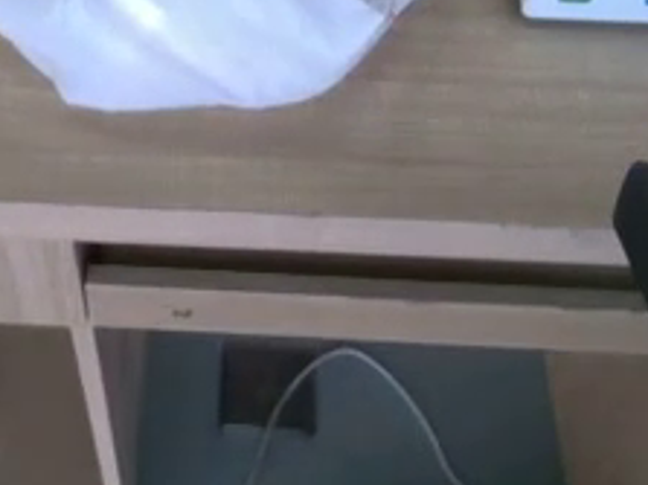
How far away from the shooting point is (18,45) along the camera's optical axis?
435 mm

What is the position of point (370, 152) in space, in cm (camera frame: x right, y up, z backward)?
(1.9, 4.2, -46.6)

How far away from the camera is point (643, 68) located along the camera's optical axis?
1.711 feet

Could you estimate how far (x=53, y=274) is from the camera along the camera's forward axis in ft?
1.64

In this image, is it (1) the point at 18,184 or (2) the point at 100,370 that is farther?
(2) the point at 100,370

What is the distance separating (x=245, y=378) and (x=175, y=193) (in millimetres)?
736

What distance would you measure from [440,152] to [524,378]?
0.78 metres

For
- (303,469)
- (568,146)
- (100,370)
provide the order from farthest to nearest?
(303,469)
(100,370)
(568,146)

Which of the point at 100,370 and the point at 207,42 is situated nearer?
the point at 207,42

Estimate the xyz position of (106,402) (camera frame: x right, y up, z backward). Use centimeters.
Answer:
(-15.8, -11.6, -67.7)

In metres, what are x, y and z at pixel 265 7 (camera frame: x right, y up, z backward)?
(-0.027, 0.101, -0.417)

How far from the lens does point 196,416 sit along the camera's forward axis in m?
1.11

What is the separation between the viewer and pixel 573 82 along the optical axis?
0.51 metres

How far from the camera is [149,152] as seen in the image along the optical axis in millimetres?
447

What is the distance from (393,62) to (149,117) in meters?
0.13

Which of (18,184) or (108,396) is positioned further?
(108,396)

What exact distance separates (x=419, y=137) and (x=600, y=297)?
150mm

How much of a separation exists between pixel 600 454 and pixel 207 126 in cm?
71.9

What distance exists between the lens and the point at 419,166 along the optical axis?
0.47m

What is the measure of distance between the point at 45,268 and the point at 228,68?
0.15m

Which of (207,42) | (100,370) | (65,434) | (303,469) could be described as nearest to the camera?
(207,42)

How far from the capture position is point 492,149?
477 mm

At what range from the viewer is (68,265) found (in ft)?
1.61
